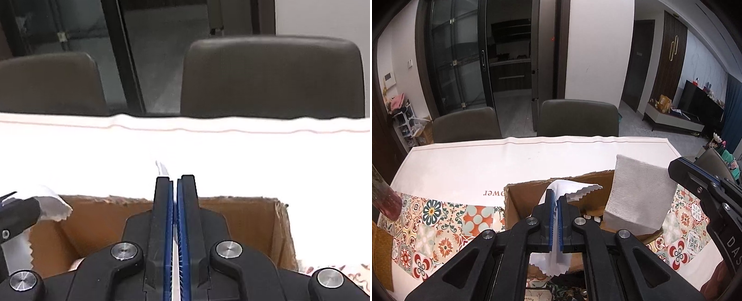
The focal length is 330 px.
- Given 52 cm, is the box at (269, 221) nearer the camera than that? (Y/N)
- Y.
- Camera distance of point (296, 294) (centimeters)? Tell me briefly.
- Looking through the camera, point (296, 294) is about 7.3 cm away.
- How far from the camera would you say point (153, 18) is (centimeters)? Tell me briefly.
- The range from the camera to point (153, 18) is 320.0 cm.
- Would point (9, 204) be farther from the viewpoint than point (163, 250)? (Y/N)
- Y.
